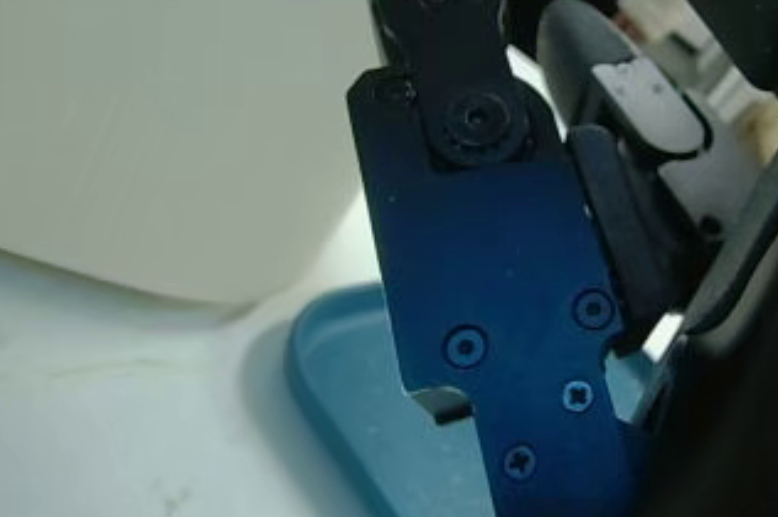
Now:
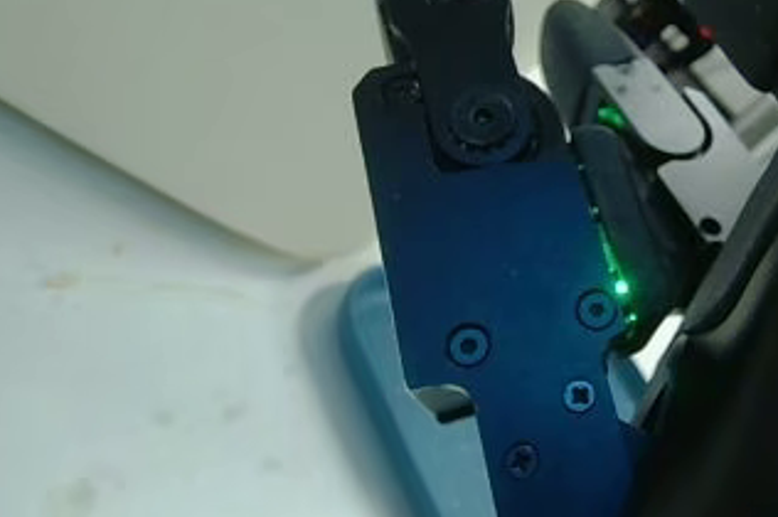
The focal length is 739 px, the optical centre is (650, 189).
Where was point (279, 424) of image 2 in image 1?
[230, 499]
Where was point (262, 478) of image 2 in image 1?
out of view
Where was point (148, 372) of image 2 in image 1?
[65, 475]
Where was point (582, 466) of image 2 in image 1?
on the gripper
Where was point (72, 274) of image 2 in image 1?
out of view
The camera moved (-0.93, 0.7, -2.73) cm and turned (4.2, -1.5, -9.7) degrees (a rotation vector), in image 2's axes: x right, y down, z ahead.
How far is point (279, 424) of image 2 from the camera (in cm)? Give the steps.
In image 1: (230, 499)
Lens distortion: small
With the camera's turn undone = (230, 499) rotated by (-4.2, 1.5, 9.7) degrees = (192, 483)
Shift in x = 192 - 279 = -87 px
Pixels from centre = 192 - 650 = -458 px
Depth = (focal length · move right - pixels from centre · move ahead) / shift = (739 · (-0.93) - (-458) · (-2.73)) / (-87) = (-687.27 - 1250.34) / (-87) = -1937.61 / (-87) = 22.3 cm
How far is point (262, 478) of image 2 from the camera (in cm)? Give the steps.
In image 1: out of view, so can't triangulate
Estimated depth ≈ 20.4 cm
